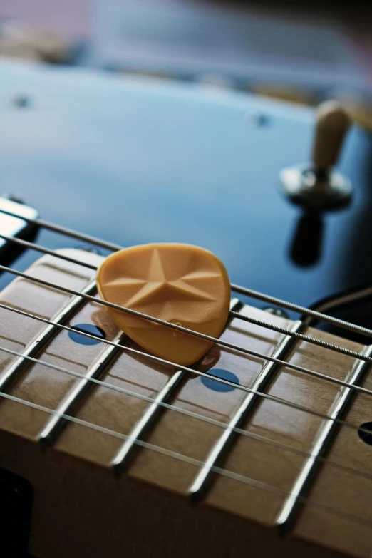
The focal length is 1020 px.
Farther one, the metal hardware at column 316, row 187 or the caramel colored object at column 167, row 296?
metal hardware
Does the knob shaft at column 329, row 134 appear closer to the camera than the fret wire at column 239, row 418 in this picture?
No.
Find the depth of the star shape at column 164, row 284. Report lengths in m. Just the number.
0.214
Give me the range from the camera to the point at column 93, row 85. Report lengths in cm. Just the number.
34.1
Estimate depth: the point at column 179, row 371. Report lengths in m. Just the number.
0.203
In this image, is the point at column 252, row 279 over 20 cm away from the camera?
Yes.
